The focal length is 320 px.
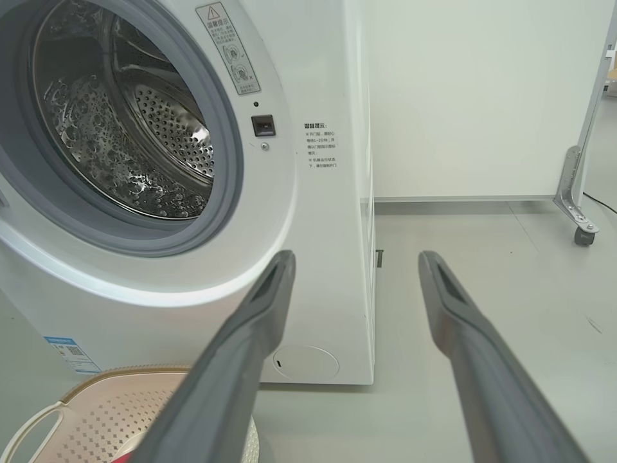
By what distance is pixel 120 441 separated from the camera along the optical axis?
49.8cm

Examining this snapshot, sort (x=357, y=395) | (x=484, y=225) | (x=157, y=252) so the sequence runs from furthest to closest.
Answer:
(x=484, y=225) > (x=357, y=395) > (x=157, y=252)

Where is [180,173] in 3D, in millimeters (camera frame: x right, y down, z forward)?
(-285, -129, 739)

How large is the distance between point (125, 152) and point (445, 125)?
74.7 cm

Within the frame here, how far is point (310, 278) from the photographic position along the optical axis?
391 mm

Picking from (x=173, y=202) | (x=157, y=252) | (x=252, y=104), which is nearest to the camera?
(x=252, y=104)

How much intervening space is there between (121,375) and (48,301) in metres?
0.161

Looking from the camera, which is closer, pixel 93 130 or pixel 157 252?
pixel 157 252

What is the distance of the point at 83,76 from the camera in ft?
1.834

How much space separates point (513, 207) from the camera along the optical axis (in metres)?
0.956

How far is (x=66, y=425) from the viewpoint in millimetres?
438

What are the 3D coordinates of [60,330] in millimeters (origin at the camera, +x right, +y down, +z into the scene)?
(-400, 161, 541)

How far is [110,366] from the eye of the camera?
57.9 cm

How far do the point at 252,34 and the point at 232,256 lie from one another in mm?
251

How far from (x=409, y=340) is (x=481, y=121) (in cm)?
58.9

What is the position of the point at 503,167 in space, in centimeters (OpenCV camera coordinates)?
(54.9, -18.1, 83.2)

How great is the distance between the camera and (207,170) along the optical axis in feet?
2.425

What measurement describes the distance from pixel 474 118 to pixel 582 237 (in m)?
0.422

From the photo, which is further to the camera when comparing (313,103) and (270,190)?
(270,190)

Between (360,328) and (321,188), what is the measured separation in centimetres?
21.6

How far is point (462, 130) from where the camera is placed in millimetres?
799

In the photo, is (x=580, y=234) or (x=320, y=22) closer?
(x=320, y=22)

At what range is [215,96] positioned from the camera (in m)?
0.304
